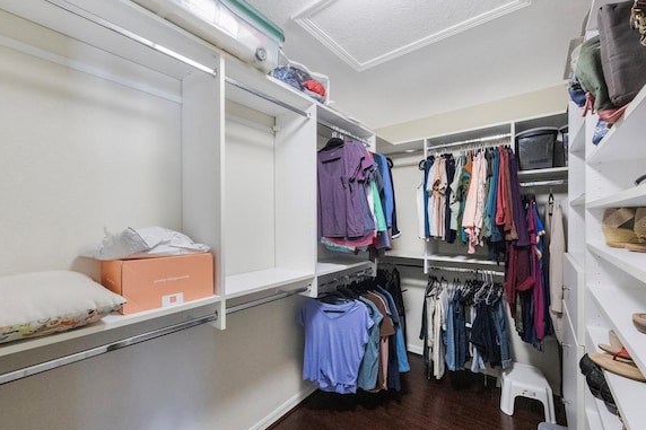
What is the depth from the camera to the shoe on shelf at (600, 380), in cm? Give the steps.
Edges: (587, 353), (614, 412)
Real size across the view ≈ 22.2 cm
Size in pixels = √((614 - 587)² + (412 - 353)²) = 65 px
Focal length ≈ 270 px
Depth = focal length × real size / size in pixels = 270 × 22.2 / 65 = 92.2 cm
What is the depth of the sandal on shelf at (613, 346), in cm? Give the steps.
Edges: (610, 330), (632, 362)
Real size across the view ≈ 13.3 cm
Size in pixels = √((632 - 610)² + (362 - 330)²) = 39 px
Depth = focal length × real size / size in pixels = 270 × 13.3 / 39 = 92.1 cm
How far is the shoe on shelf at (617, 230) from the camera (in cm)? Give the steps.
Edges: (619, 207), (619, 247)
Real size across the view ≈ 15.5 cm
Size in pixels = 247 - 207 = 40 px
Depth = focal length × real size / size in pixels = 270 × 15.5 / 40 = 104.6 cm
